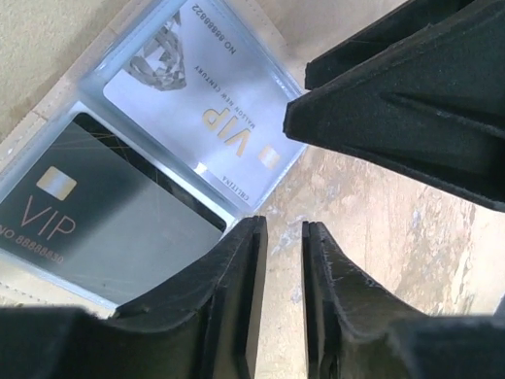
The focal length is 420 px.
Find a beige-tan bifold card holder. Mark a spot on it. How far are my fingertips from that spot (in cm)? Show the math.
Where the fingertips would meet: at (283, 227), depth ≈ 14.8 cm
Beige-tan bifold card holder: at (149, 155), depth ≈ 17.2 cm
Forward = object depth - fingertip depth = 17.2 - 14.8 = 2.4 cm
Right of the fingertips ≈ -5.7 cm
Down from the fingertips ≈ -2.6 cm
Total distance = √(forward² + right² + down²) = √(2.4² + (-5.7)² + (-2.6)²) = 6.7 cm
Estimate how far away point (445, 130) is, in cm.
14.0
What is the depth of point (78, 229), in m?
0.161
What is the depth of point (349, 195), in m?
0.276
